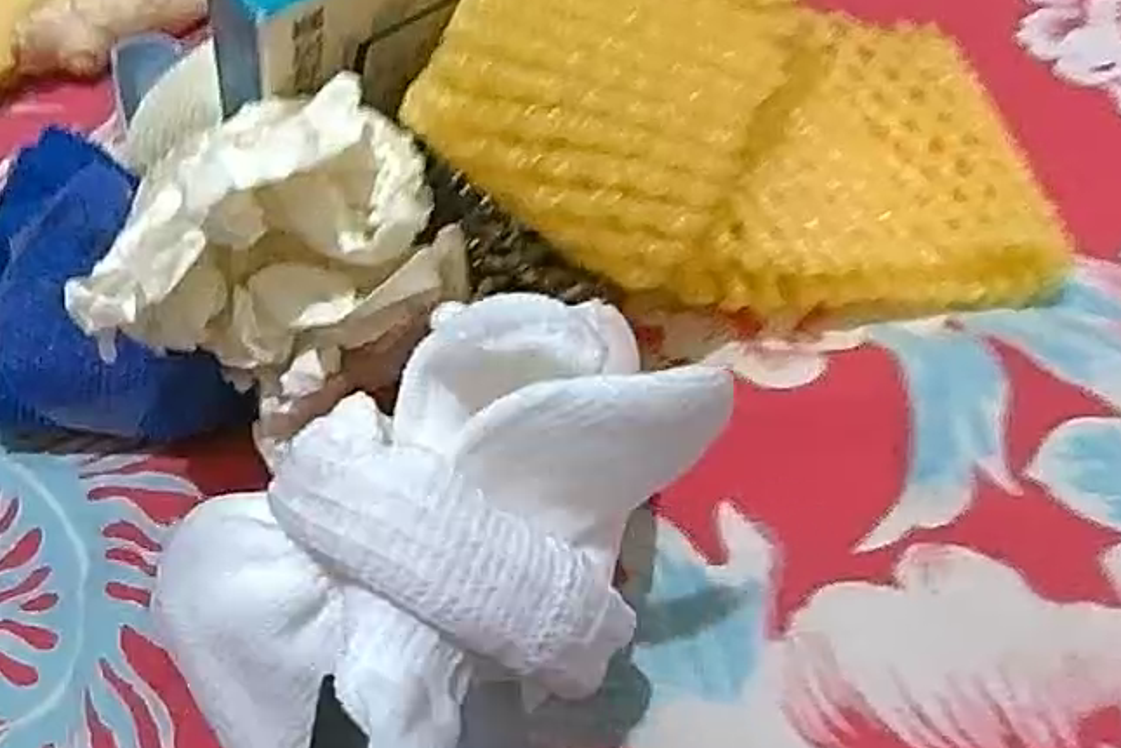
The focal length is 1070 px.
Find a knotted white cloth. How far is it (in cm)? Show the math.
Location: (431, 545)
Edges: (266, 494), (600, 678)
Apparent span = √((600 − 266)² + (678 − 494)²) = 381 px
Real span ≈ 4.6 cm
Distance from the camera = focal length × real span / apparent span = 1070 × 4.6 / 381 = 12.9 cm
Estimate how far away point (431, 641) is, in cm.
11.7
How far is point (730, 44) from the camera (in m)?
0.173
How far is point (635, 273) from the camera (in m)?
0.167
